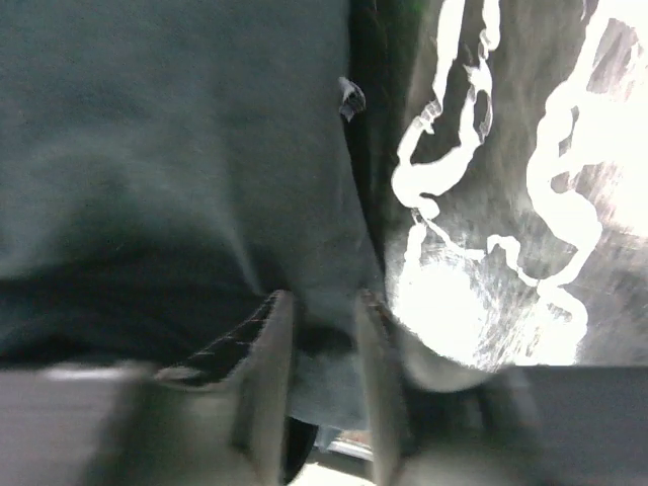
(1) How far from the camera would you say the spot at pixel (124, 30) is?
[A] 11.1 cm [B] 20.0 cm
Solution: A
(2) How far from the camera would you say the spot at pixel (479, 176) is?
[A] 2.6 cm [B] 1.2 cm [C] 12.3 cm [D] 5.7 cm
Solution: C
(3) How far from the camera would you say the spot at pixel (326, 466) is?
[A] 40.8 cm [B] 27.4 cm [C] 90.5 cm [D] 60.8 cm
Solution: B
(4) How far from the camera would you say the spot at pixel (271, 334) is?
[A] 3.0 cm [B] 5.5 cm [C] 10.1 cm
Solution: C
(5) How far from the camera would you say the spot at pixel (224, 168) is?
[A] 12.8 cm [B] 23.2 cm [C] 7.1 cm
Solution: A
